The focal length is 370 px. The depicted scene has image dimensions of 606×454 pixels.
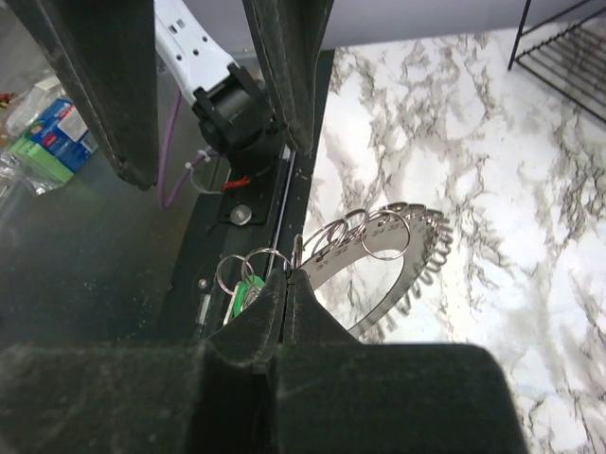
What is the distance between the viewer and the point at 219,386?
0.043 m

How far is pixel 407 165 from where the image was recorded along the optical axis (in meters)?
0.479

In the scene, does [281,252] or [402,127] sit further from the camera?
[402,127]

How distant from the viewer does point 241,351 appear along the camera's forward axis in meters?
0.072

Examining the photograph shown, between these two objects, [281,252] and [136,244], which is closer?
[281,252]

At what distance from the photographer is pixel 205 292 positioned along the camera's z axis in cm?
45.2

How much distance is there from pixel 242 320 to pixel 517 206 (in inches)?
16.29

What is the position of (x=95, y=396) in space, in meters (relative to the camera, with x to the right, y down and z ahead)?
(-0.018, 0.014, 0.031)

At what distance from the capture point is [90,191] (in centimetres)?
59.4

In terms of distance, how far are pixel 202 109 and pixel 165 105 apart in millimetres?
300

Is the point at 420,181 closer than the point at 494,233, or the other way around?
the point at 494,233

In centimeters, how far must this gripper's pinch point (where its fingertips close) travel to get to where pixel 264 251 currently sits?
30.9

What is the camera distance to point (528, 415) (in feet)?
1.047

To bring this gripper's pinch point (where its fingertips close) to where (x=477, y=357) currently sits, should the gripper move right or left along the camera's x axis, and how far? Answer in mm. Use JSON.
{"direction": "right", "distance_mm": 22}

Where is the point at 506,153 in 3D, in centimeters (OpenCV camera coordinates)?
(24.6, -9.2, 45.2)

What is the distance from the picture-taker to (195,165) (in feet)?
1.861

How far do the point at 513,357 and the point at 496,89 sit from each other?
35.8cm

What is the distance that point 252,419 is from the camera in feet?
0.190

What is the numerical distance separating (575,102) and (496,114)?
92 millimetres

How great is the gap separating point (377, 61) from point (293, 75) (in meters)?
0.568

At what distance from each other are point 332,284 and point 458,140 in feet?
0.821

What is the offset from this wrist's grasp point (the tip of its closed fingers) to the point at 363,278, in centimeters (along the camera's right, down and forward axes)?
(7.1, 3.6, 26.8)

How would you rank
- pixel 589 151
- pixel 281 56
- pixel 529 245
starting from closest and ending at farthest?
pixel 281 56 → pixel 529 245 → pixel 589 151

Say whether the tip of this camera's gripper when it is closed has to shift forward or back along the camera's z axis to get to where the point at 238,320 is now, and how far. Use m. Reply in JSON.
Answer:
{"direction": "back", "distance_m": 0.056}

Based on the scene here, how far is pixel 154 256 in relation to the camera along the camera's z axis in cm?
49.8

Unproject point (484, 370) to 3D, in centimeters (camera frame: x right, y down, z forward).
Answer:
(1.6, 1.2, 3.2)

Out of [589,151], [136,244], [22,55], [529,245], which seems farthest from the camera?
[22,55]
